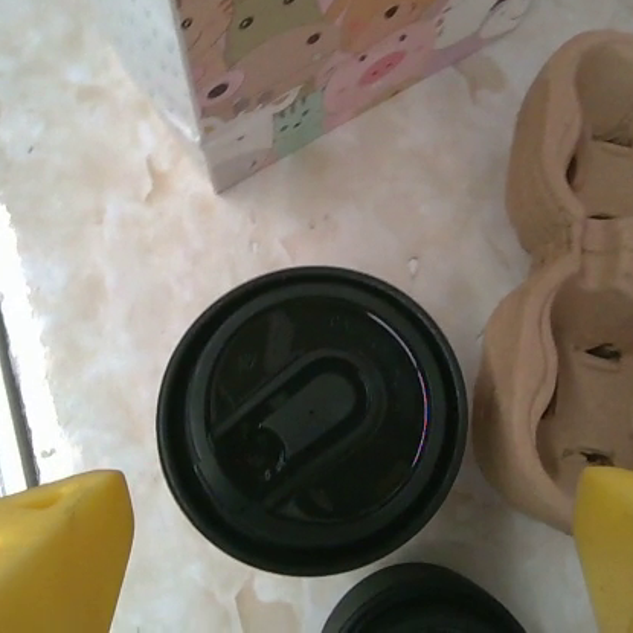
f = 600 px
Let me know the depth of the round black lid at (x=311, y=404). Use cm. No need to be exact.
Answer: 17
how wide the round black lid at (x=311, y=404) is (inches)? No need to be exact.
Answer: 3
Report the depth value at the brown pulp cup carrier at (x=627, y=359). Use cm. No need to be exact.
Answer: 26
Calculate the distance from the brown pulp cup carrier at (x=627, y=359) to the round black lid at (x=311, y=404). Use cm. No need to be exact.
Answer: 16
